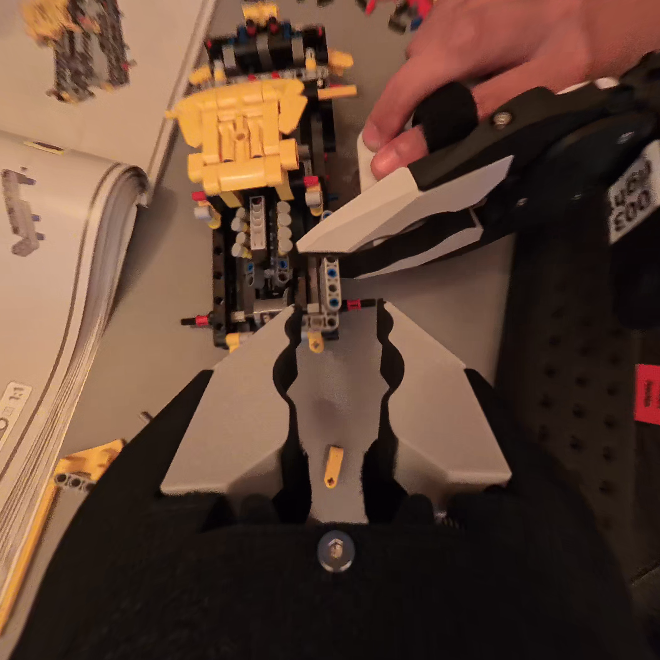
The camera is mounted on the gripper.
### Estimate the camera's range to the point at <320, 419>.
20.4 cm.

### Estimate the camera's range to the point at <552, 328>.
21.2 cm.

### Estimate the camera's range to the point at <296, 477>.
19.5 cm.

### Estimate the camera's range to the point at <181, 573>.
4.7 cm.

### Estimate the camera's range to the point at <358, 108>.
25.9 cm.

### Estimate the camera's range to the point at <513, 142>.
11.7 cm.

